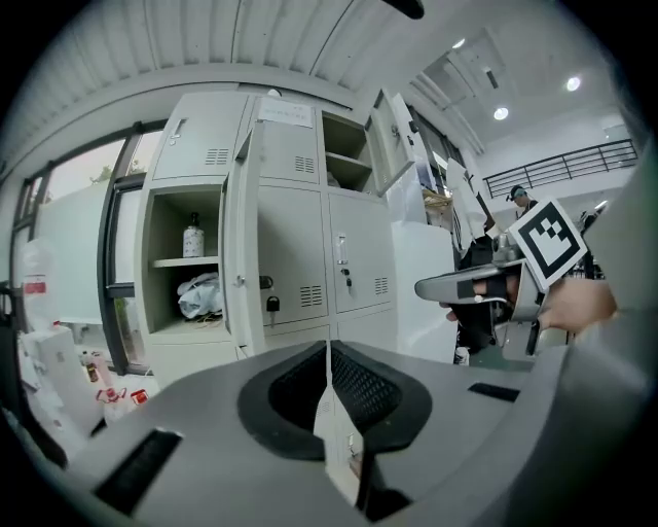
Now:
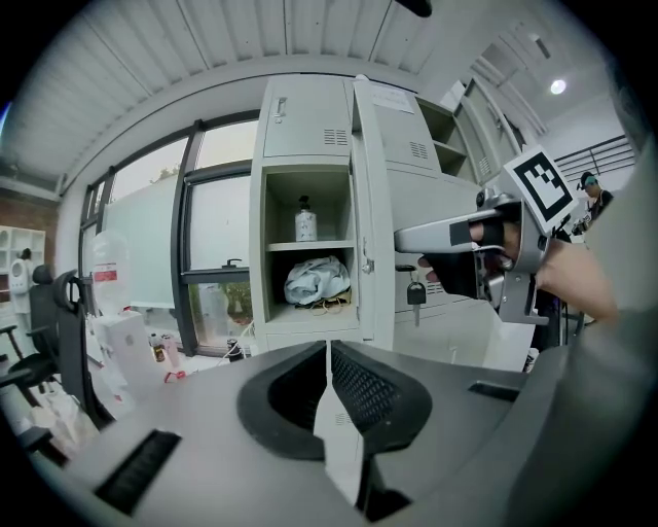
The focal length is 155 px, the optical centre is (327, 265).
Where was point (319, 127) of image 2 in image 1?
[205, 147]
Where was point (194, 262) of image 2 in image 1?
[119, 275]
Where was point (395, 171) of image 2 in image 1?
[269, 187]
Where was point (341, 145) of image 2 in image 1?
[220, 165]
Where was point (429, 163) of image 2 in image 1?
[314, 177]
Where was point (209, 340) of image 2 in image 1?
[139, 358]
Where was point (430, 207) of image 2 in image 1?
[306, 220]
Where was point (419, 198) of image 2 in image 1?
[295, 212]
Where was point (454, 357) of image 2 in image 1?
hidden
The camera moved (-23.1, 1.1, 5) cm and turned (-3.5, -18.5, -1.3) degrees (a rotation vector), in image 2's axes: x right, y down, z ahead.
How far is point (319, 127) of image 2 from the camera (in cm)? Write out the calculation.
In image 1: (205, 147)
Lens distortion: too large to triangulate
Estimated depth ≈ 38.3 cm
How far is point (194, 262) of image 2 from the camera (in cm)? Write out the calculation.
In image 1: (119, 275)
Lens distortion: too large to triangulate
Estimated depth ≈ 104.2 cm
